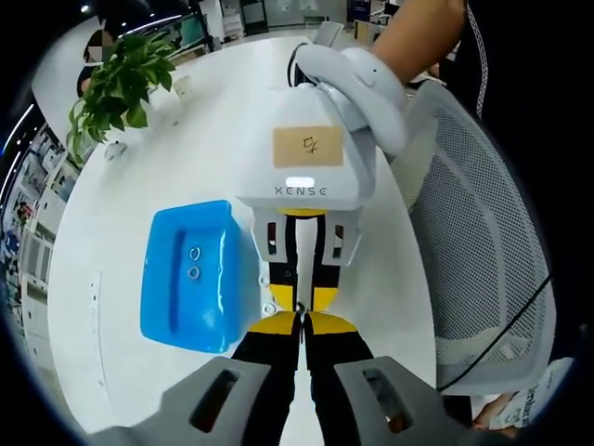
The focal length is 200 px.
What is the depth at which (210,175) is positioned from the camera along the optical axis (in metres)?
0.308

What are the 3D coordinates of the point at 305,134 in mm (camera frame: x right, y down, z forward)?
(2, -32, 66)

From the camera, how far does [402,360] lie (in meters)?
0.166

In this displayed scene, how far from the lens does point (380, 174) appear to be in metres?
0.287

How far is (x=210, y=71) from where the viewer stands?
0.638 meters

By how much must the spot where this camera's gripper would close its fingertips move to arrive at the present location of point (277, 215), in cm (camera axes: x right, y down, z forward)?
(-2.1, -6.5, 3.2)

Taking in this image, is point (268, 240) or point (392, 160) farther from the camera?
point (392, 160)

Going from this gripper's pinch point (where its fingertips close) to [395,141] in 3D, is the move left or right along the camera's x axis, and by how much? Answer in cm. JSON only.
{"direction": "right", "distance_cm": 3.4}

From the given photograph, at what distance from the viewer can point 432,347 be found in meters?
0.167

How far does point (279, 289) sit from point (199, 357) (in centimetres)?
15.6

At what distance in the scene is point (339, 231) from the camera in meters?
0.149

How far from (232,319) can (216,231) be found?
12.2 centimetres

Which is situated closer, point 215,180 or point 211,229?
point 211,229

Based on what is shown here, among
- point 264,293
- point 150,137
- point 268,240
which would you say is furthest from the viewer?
point 150,137

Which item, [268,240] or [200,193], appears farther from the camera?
[200,193]

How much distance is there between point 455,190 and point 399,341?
0.717 ft

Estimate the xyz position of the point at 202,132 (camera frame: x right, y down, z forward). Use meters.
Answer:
(-0.225, -0.208, 0.374)

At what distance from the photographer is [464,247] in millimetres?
201

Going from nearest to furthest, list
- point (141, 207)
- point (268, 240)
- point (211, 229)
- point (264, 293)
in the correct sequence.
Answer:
point (268, 240) → point (264, 293) → point (211, 229) → point (141, 207)

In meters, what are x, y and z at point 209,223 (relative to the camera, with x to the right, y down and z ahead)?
(-0.124, 0.000, 0.245)

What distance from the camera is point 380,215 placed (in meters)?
0.255

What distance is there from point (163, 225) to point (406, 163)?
1.322 feet

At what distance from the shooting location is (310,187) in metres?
0.070

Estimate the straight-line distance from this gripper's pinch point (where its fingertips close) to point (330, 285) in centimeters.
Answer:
5.1

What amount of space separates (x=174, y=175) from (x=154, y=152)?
15.2cm

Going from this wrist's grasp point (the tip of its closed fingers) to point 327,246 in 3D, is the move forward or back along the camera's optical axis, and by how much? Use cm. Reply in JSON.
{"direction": "forward", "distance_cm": 3.7}

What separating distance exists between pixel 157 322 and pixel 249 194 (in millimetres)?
231
